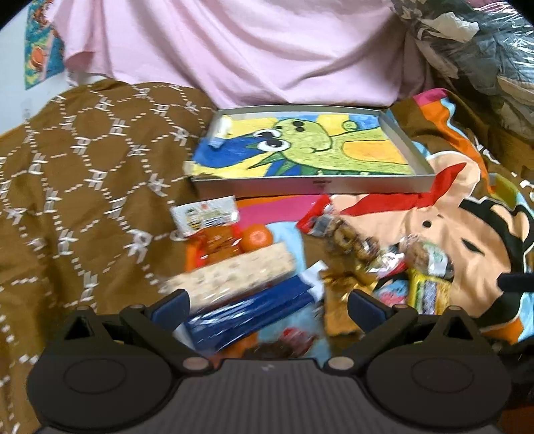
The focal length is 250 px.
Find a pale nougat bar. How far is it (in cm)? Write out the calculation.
Location: (233, 275)
Edge pixels: (223, 261), (235, 298)
Apparent span = sqrt((235 - 223)**2 + (298 - 261)**2) = 39 px
True span ~ 3.6 cm
Depth = focal length * true span / apparent span = 250 * 3.6 / 39 = 23.1 cm
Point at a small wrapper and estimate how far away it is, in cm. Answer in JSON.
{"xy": [220, 132], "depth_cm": 43.9}
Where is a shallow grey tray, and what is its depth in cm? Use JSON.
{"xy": [313, 185], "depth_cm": 31.3}
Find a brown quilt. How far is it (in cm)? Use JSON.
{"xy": [83, 187], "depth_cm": 25.4}
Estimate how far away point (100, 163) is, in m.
0.280
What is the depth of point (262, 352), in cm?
18.3
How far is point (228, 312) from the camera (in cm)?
21.6
